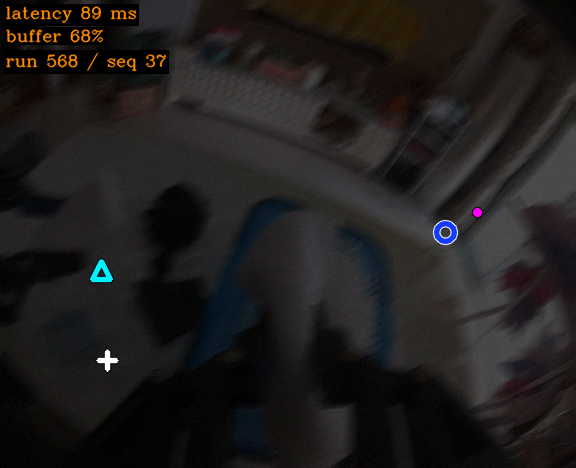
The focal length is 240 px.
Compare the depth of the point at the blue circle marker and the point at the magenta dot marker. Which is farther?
the point at the blue circle marker
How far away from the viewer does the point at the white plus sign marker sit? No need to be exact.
roughly 0.18 m
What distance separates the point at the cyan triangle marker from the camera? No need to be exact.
roughly 0.25 m
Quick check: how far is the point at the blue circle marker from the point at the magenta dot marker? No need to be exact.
roughly 0.35 m
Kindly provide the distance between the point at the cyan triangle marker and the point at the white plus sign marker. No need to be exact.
roughly 0.12 m
